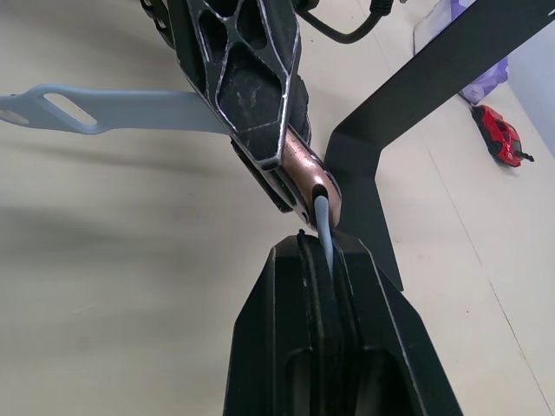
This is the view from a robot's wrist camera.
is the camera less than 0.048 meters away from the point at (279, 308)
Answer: no
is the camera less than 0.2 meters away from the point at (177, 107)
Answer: yes
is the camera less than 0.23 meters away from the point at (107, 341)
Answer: yes
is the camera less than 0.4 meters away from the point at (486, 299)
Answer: yes
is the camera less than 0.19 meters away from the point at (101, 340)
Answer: yes
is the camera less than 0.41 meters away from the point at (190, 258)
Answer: yes
